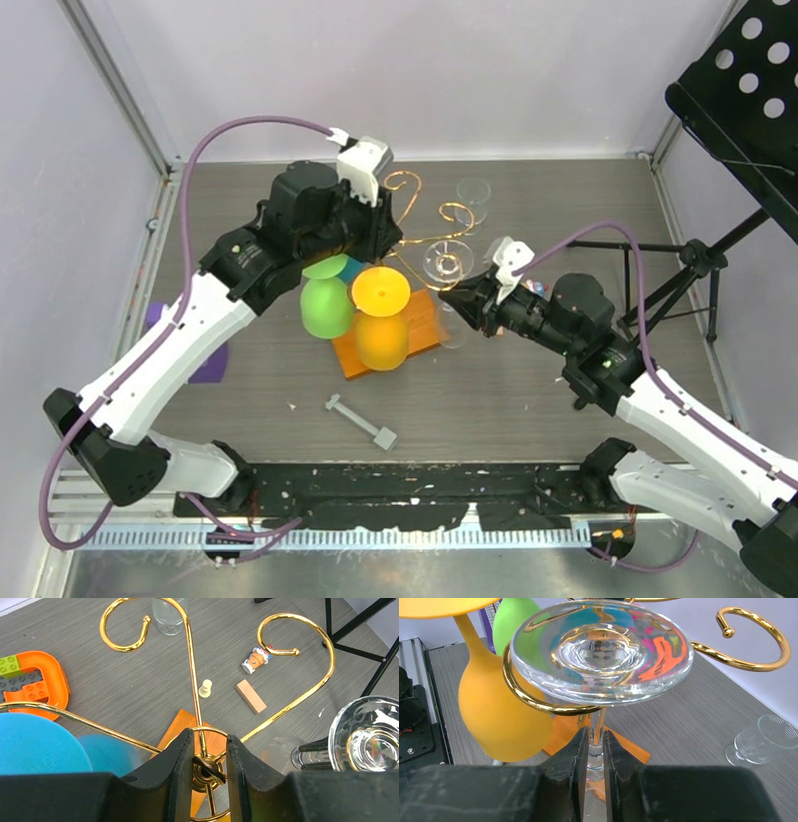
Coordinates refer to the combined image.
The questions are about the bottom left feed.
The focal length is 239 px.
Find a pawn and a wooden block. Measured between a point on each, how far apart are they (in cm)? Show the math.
Pawn: pixel (205, 688), depth ≈ 47.3 cm
Wooden block: pixel (251, 696), depth ≈ 49.8 cm
Offset in the image plane ≈ 9.5 cm
Depth offset = 49.8 - 47.3 = 2.5 cm
Straight-line distance = √(offset in the image plane² + depth offset²) = √(9.5² + 2.5²) = 9.8 cm
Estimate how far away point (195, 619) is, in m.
0.540
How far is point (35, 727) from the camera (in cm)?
11.2
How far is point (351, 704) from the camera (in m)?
0.148
